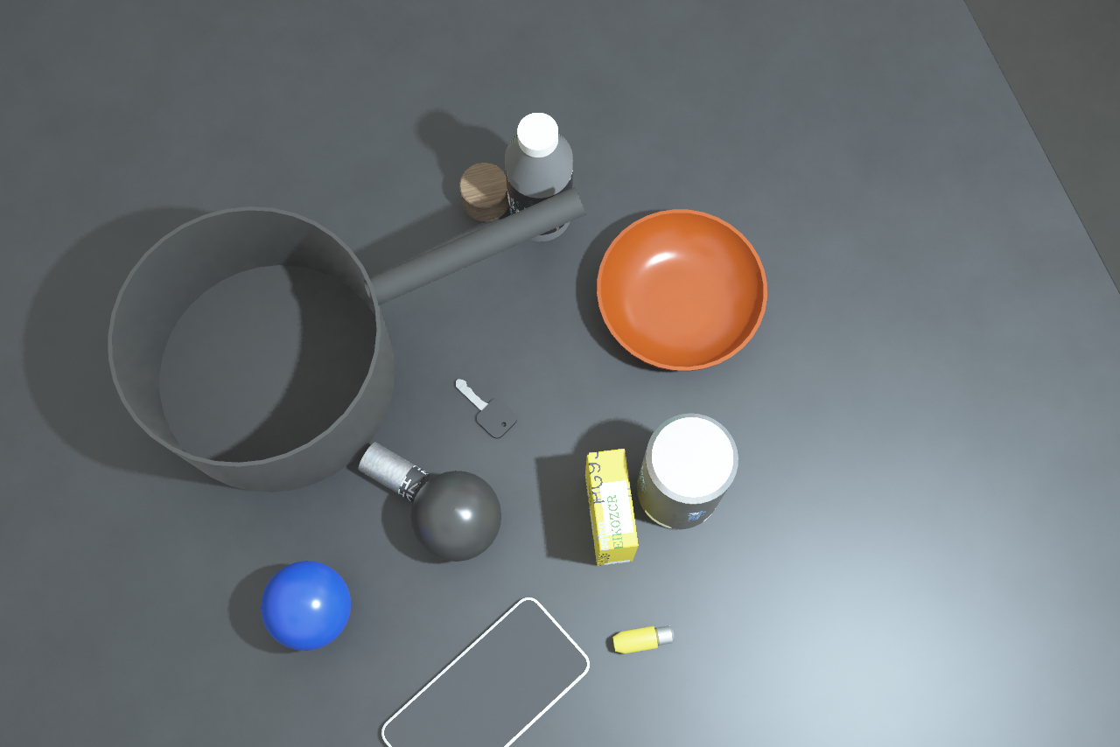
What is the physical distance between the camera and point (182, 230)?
101.3 cm

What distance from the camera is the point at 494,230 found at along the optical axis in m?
0.99

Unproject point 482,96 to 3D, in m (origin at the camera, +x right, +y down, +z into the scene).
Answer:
(-0.067, -0.240, 1.168)

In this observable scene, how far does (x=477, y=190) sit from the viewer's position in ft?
3.64

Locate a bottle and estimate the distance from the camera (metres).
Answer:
(537, 166), 1.009 metres

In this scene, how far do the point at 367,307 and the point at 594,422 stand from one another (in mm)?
210

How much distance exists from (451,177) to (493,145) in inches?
1.83

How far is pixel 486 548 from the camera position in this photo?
3.368 ft

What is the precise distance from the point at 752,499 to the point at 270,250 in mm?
436

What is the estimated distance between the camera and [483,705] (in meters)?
1.02

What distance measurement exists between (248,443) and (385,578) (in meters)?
0.16

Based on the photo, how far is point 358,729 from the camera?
40.34 inches

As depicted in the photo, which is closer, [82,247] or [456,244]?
[456,244]

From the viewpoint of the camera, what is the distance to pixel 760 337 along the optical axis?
1.11m

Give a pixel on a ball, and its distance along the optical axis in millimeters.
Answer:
(305, 605), 984 millimeters

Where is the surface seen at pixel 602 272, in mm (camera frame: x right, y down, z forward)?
(34, -81, 1084)

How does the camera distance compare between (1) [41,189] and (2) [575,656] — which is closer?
(2) [575,656]

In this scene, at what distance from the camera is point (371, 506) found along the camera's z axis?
1.07m
